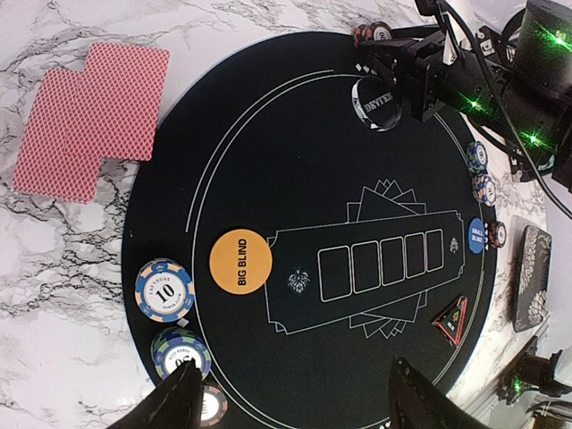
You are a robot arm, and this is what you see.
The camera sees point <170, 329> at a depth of 19.4 centimeters.
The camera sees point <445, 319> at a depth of 32.3 centimeters.
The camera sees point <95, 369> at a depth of 17.4 centimeters.
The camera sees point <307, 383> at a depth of 24.7 centimeters.
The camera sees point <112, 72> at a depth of 17.0 centimeters.
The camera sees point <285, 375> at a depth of 23.8 centimeters.
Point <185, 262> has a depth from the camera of 20.7 centimeters.
